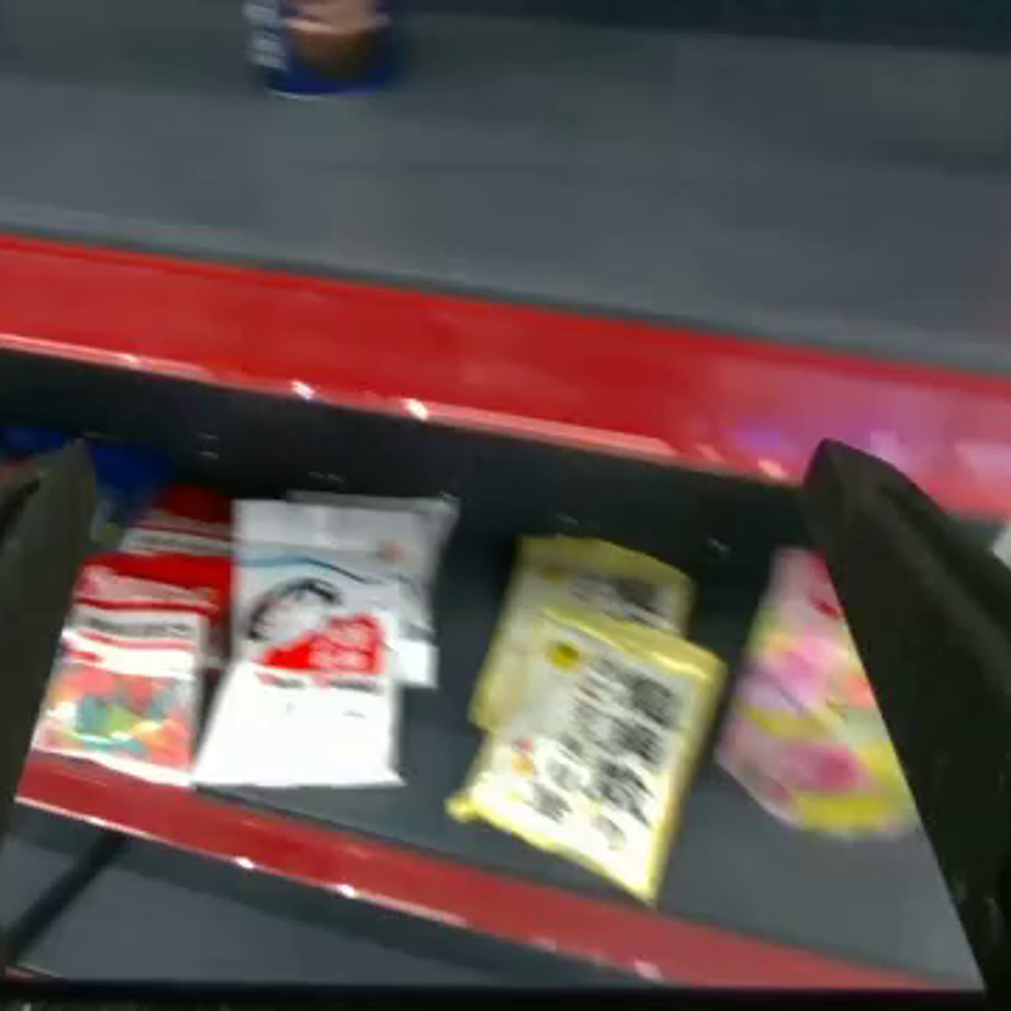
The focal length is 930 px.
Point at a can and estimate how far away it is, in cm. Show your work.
Location: (324, 40)
Edge pixels: (251, 47), (397, 47)
Size in pixels = 397 - 251 = 146 px
True size ≈ 6.6 cm
Distance = focal length * true size / size in pixels = 930 * 6.6 / 146 = 42.0 cm
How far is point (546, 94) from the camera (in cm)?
43.2
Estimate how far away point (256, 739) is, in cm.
64.3
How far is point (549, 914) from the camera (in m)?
0.59
